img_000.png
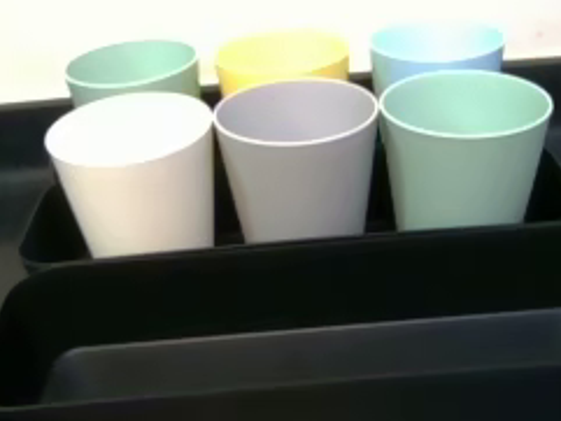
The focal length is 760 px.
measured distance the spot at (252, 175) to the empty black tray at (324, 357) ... 9.3 centimeters
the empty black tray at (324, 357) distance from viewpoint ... 34.9 centimeters
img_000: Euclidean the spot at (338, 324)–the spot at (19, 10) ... 32.1 centimeters
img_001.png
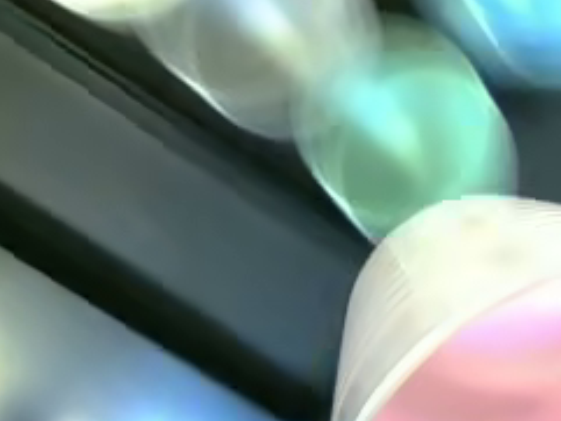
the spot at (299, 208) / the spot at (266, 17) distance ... 9.1 centimeters
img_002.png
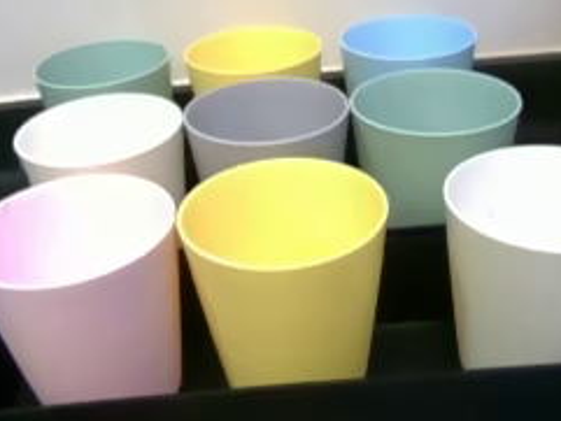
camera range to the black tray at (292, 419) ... 28.4 centimeters
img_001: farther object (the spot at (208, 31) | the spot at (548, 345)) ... the spot at (208, 31)
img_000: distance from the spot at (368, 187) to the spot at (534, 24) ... 24.9 centimeters
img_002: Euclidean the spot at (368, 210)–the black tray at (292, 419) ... 8.8 centimeters
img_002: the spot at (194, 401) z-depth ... 27.6 centimeters
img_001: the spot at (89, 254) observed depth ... 35.2 centimeters
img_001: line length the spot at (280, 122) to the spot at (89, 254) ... 10.9 centimeters
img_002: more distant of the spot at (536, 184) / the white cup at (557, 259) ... the spot at (536, 184)
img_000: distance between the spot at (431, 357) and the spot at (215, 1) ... 30.6 centimeters
